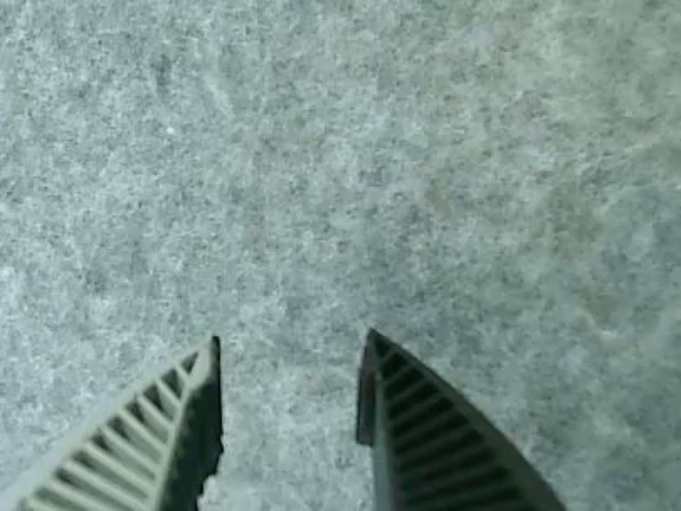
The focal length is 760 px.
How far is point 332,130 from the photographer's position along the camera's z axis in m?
0.164

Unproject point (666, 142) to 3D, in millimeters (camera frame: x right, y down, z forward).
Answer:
(64, -22, 155)

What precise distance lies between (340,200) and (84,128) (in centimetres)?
6.1

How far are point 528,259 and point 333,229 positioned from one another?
4.1 cm

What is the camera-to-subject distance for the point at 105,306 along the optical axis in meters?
0.168

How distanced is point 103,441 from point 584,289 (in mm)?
98

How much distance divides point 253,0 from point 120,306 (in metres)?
0.074

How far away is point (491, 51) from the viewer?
160 mm

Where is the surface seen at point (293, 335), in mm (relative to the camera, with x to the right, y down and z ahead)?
(-10, 17, 162)

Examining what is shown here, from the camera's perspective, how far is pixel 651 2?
0.514ft

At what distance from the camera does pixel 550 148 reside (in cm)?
15.8

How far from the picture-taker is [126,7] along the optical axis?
0.172 meters

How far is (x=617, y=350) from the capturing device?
15.4 centimetres

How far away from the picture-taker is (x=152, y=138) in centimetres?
16.9

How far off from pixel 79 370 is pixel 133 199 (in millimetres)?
41

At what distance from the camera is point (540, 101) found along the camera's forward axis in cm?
15.8

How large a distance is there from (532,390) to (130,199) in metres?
0.096

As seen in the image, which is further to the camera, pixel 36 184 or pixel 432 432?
pixel 36 184

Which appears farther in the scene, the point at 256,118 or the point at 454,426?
the point at 256,118

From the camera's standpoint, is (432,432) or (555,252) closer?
(432,432)

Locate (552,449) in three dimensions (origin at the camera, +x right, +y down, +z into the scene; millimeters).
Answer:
(43, 39, 154)
